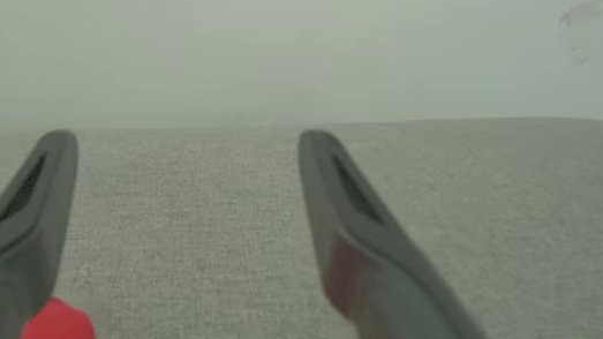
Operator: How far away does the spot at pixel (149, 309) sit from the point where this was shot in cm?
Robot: roughly 25.8 cm
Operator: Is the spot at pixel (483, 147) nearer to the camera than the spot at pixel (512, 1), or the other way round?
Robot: the spot at pixel (483, 147)
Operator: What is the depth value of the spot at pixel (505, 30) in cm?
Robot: roughly 61.6 cm
